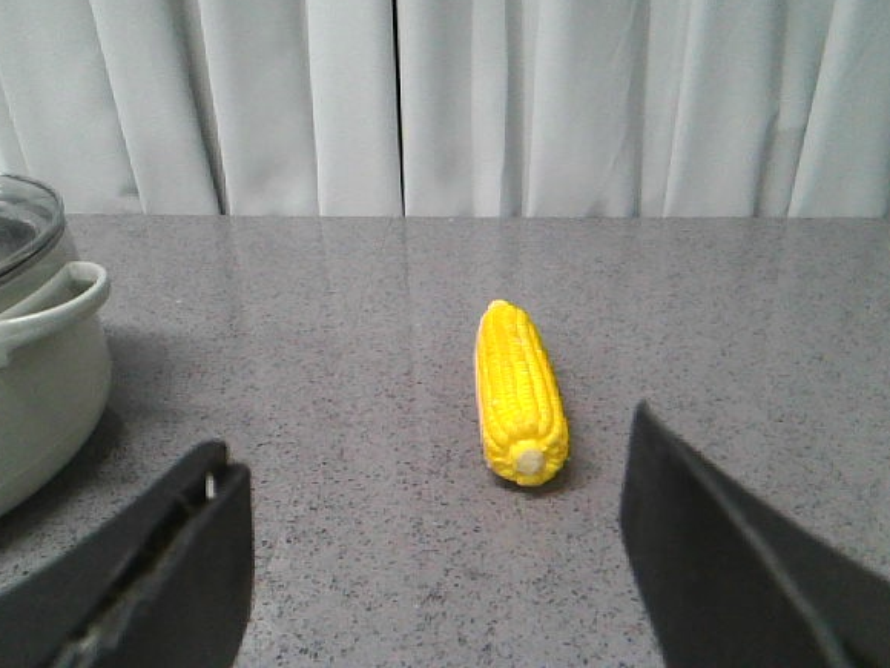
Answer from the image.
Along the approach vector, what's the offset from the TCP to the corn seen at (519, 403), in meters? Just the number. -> 0.265
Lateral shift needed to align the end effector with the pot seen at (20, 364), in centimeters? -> 20.1 left
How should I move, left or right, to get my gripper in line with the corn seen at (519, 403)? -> right
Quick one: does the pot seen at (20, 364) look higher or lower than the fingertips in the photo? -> higher
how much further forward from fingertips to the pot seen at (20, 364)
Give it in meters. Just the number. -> 0.240
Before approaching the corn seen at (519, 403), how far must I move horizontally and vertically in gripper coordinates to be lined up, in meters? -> 0.051 right, 0.136 down
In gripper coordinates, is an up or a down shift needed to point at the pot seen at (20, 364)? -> down
